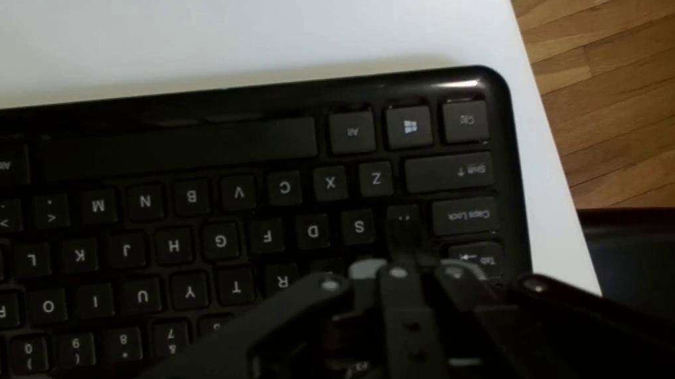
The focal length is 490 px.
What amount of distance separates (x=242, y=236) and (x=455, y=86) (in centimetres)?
10.9

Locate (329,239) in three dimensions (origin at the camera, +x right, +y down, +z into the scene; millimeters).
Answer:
(-3, 21, 199)

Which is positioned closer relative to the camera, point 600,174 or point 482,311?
point 482,311

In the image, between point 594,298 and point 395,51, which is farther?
point 395,51

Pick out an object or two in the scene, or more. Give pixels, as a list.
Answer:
- key [403,213]

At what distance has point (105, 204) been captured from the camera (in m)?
0.192

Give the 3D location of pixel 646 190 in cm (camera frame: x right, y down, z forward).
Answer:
(60.9, 0.3, 100.5)

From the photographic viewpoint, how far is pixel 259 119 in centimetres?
20.1

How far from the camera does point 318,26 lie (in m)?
0.217

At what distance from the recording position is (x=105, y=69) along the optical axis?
0.207 metres

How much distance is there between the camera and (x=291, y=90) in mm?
204

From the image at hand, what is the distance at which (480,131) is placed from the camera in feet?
0.677

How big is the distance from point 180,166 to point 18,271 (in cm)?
7.8

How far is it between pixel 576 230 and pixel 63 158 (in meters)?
0.226

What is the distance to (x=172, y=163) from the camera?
7.67 inches

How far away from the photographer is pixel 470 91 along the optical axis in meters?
0.209

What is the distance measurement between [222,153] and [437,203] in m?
0.090

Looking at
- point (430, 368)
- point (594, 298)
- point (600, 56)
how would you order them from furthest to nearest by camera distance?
point (600, 56) > point (594, 298) > point (430, 368)
